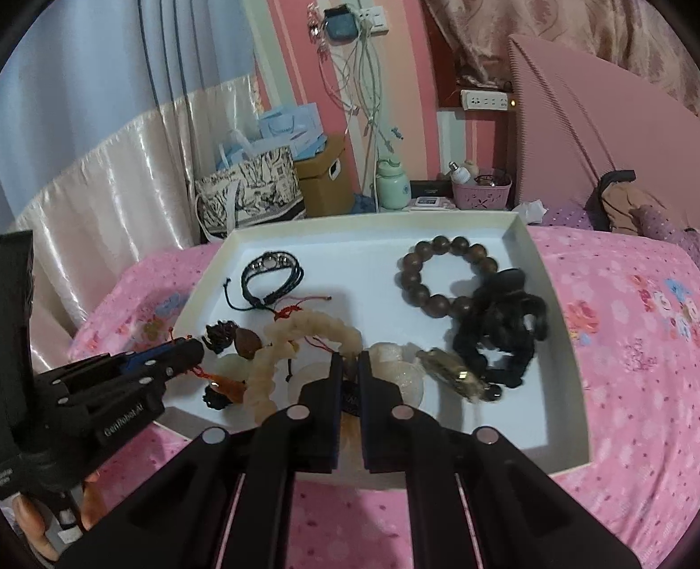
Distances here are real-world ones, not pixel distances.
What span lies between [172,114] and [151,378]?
52.4 centimetres

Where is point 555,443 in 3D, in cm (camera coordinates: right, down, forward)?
(13.7, 10.5, 12.2)

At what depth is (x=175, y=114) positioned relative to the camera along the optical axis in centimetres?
39.5

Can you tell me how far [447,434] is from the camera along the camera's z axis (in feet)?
0.227

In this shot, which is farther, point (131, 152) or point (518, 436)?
point (131, 152)

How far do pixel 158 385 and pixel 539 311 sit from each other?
22.5 centimetres

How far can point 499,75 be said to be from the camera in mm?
558

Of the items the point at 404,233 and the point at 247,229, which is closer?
the point at 404,233

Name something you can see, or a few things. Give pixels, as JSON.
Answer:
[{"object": "pale bracelet", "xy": [276, 356]}]

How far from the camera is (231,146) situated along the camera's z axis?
0.670 m

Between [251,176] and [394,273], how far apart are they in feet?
1.399

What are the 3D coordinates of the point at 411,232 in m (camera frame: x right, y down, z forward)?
(0.063, -0.053, 0.278)

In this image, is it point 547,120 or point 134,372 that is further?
point 547,120

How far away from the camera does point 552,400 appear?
142 millimetres

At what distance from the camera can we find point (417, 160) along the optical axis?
0.834 meters

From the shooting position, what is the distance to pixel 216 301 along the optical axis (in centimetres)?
27.9

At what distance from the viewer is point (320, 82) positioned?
27.06 inches

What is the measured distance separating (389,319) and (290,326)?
0.112 metres
